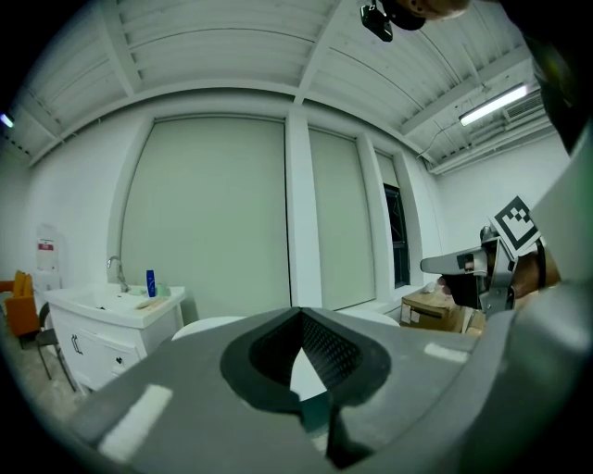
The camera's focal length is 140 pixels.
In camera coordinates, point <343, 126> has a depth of 1444 mm.
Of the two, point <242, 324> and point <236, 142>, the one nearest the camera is point <242, 324>.
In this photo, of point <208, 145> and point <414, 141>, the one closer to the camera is point <208, 145>.
